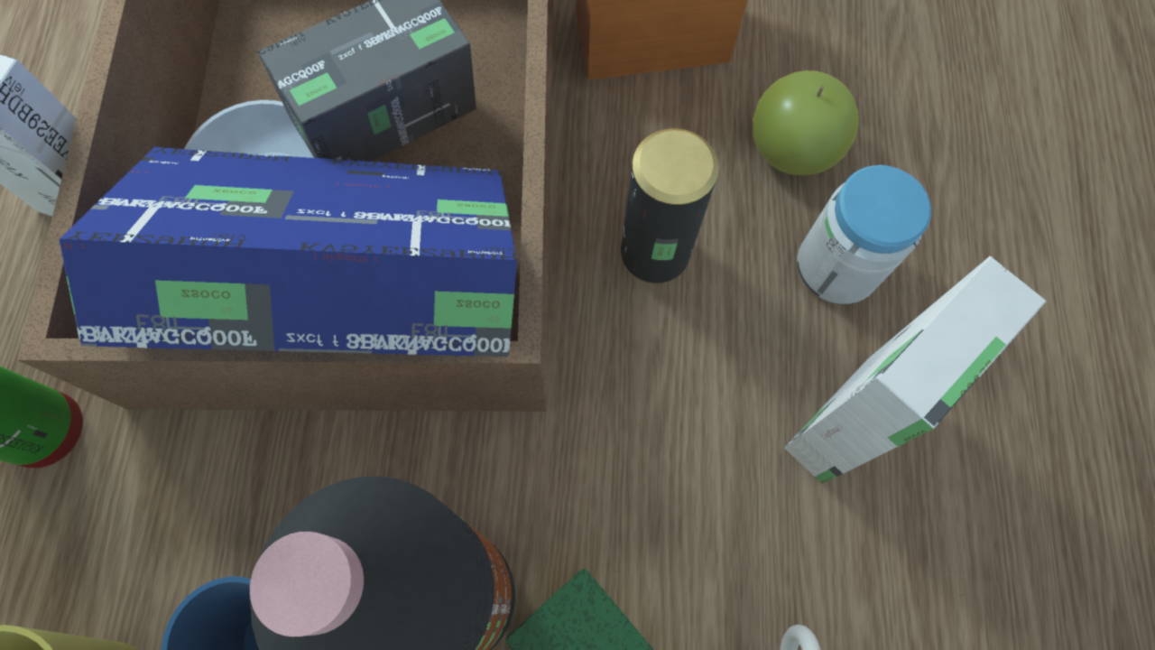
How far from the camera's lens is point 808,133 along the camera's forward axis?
0.58 m

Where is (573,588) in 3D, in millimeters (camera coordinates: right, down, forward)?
(-3, 167, 510)

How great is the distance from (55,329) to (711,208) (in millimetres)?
452

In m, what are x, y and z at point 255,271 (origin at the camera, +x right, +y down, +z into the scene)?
(-0.167, -0.028, 0.417)

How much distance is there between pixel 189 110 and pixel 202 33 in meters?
0.07

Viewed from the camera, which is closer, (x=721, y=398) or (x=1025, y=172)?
(x=721, y=398)

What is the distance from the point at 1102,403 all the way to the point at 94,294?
65.3 centimetres

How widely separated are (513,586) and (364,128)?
328mm

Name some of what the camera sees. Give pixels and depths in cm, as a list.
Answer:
- box (917, 373): 39.6 cm

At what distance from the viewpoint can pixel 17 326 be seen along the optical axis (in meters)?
0.59

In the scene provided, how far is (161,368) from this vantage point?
477 mm

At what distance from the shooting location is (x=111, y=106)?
0.53m

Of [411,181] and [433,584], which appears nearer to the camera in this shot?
[433,584]

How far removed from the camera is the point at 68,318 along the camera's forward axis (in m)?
0.49

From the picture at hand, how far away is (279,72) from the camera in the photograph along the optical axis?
1.737 ft

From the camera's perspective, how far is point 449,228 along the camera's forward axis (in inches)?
18.20

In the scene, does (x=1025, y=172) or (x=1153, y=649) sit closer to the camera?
(x=1153, y=649)

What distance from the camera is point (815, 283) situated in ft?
1.94
